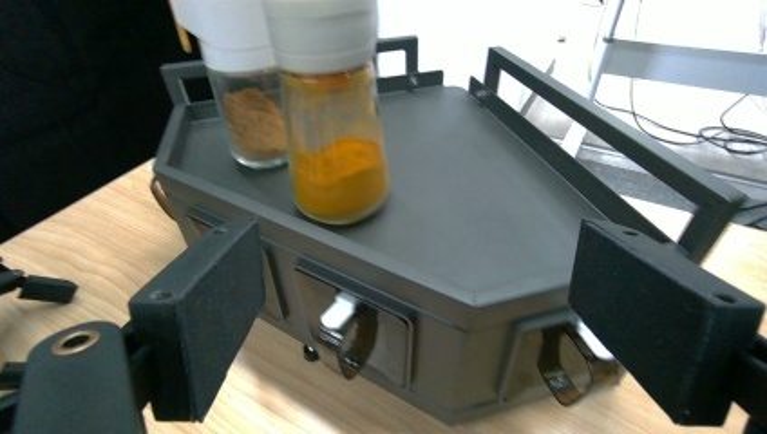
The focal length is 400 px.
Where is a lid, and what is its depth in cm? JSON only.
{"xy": [322, 31], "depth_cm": 18.9}
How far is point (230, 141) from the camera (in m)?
0.30
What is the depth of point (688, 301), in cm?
6.6
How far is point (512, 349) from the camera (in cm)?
20.0
